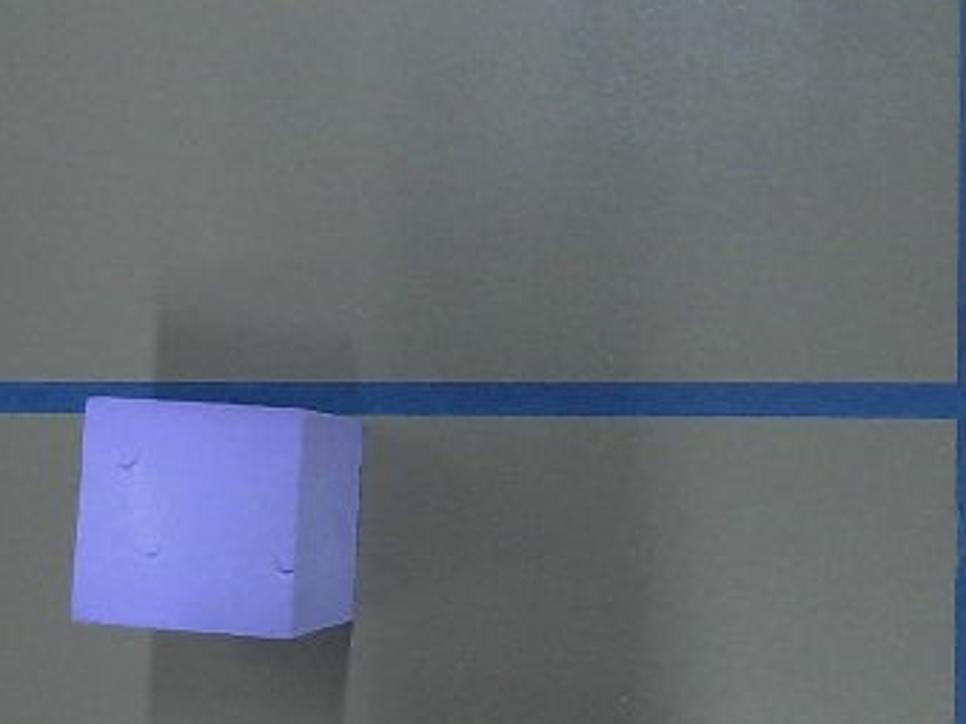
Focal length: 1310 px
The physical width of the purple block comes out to 0.081 m.
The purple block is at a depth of 0.346 m.
